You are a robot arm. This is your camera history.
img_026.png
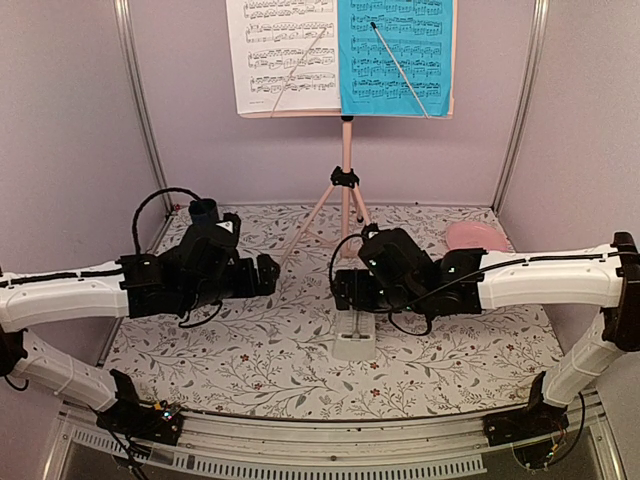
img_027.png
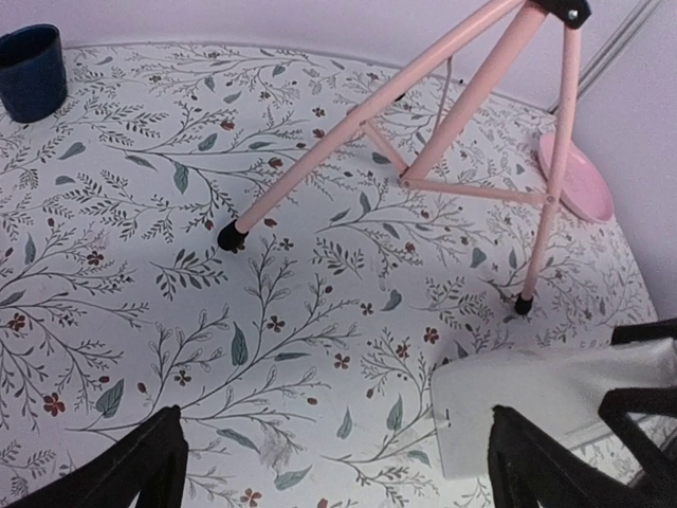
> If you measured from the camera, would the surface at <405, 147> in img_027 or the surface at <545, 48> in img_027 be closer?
the surface at <405, 147> in img_027
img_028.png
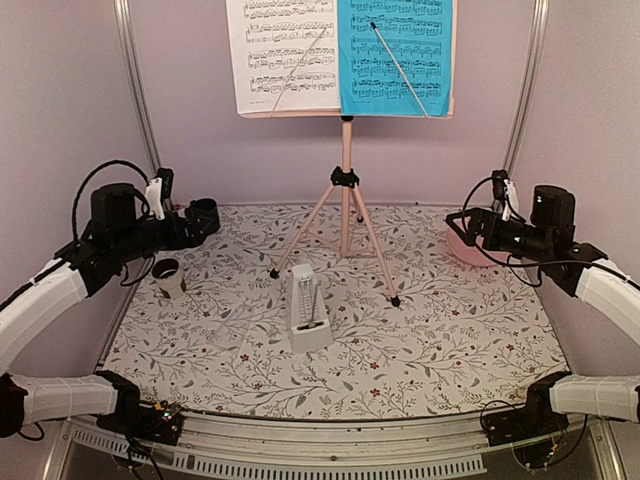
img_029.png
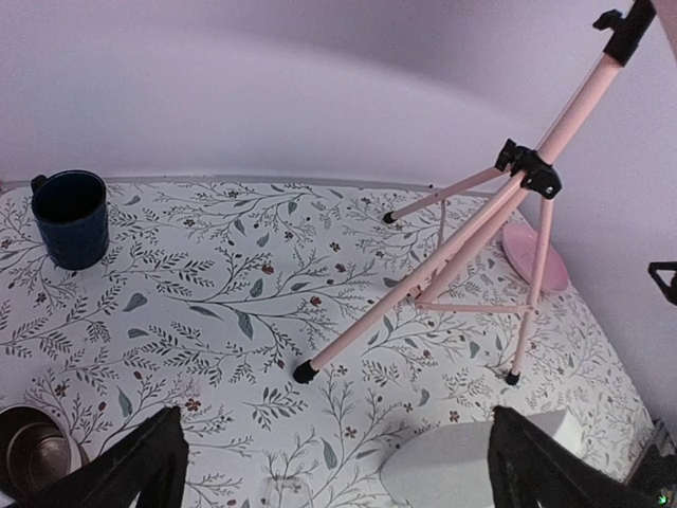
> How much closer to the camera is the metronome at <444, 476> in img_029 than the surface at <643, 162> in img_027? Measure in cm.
28.1 cm
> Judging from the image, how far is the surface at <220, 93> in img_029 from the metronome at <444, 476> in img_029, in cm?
52.6 cm
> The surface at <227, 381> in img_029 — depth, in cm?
34.7 cm
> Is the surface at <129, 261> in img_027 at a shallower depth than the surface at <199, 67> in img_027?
yes
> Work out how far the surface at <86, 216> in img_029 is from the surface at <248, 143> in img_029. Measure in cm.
29.6 cm
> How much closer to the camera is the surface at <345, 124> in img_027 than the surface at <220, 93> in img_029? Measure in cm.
22.5 cm
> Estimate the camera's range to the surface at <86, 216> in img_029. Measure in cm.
30.7 cm
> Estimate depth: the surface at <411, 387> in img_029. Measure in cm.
41.9 cm
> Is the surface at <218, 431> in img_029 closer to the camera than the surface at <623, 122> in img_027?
yes
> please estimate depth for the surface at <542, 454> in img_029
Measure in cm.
6.4 cm
